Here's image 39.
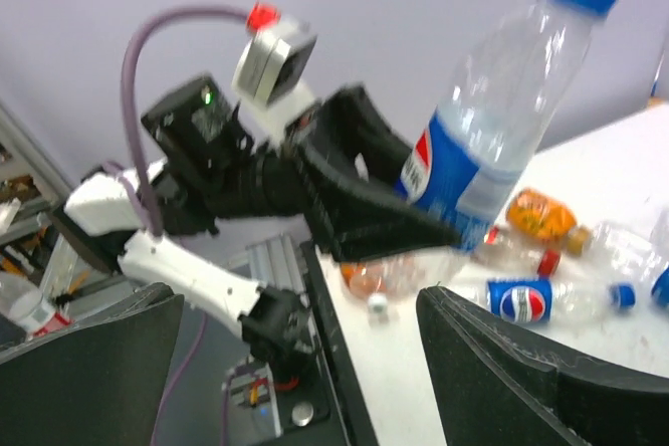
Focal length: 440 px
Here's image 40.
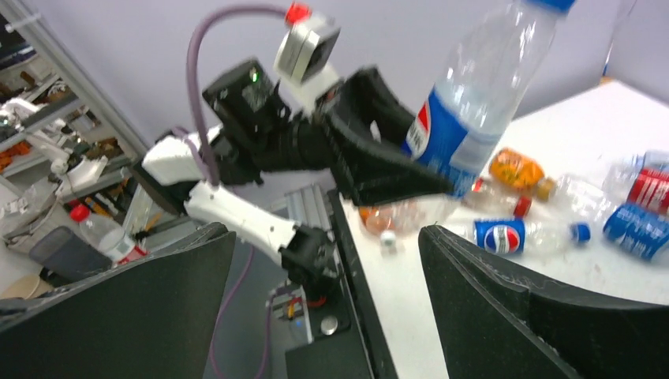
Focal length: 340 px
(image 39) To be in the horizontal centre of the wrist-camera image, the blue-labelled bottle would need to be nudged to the left.
